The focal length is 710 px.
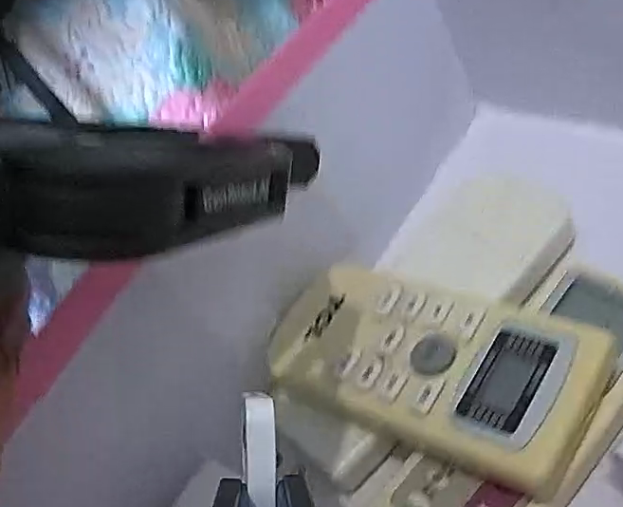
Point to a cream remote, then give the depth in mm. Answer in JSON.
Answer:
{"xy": [486, 233], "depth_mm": 280}

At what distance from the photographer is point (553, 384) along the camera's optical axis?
204 millimetres

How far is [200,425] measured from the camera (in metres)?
0.259

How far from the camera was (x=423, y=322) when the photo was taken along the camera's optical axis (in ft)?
0.795

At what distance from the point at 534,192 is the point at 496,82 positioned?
7.9 cm

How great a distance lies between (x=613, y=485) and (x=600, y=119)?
178 millimetres

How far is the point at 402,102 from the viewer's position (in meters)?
0.313

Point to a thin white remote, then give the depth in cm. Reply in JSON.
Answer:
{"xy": [262, 464], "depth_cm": 12.4}

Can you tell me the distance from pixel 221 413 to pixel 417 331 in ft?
0.273

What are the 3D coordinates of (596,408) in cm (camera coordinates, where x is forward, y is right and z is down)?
(20.6, 9.0, 4.6)

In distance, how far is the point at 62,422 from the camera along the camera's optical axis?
8.50 inches

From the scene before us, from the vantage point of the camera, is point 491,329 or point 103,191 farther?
point 491,329

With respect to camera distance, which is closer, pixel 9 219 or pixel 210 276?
pixel 9 219

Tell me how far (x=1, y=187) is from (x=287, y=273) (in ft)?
0.524

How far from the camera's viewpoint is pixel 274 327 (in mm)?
280

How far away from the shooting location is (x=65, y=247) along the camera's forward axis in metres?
0.143

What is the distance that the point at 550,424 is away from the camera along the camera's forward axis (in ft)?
0.645

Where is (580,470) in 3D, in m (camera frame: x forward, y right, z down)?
(0.199, 0.084, 0.064)

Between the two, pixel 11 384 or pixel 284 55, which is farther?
pixel 284 55
